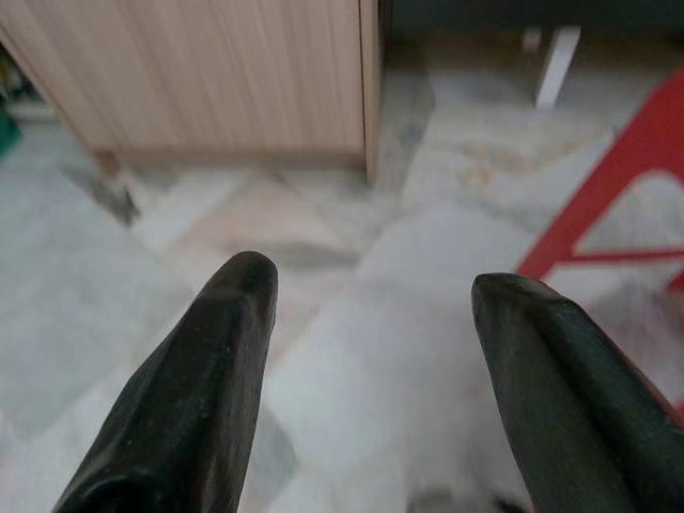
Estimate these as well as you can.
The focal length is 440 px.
Tell me how far into the scene the spot at (368, 118) sits, measured from the camera. In millimeters, please. Roughly is fine. Don't use digits. -> Seven hundred twenty-one millimetres
Tell me how far into the scene the spot at (261, 366) sits, measured from the camera. In millimeters, please. Roughly is fine. Don't use digits. -> Ninety millimetres
Tell me how far into the scene the spot at (278, 56) sits, measured from the camera. In millimeters, please. Roughly is fine. Don't use digits. -> Six hundred forty-two millimetres
Tell me how far into the scene the spot at (48, 237) sits, measured from the camera. In millimeters, please. Roughly is fine. Don't use digits. -> Eight hundred twenty-eight millimetres
Tell me how far into the scene the spot at (315, 79) sits, measured from the camera. In millimeters, please. Roughly is fine. Don't use digits. -> Six hundred sixty-nine millimetres
